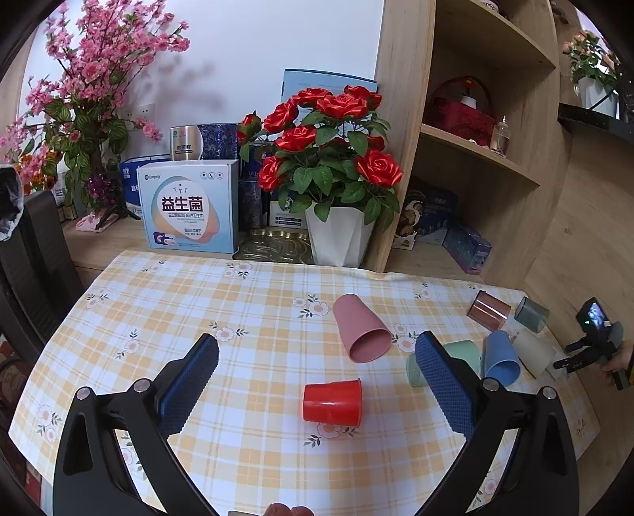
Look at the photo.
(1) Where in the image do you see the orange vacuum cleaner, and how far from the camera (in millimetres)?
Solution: Not visible
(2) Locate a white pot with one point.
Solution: [339, 238]
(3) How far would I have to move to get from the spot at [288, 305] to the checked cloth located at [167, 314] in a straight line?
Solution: 228 millimetres
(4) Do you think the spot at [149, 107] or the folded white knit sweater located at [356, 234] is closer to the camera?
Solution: No folded white knit sweater in view
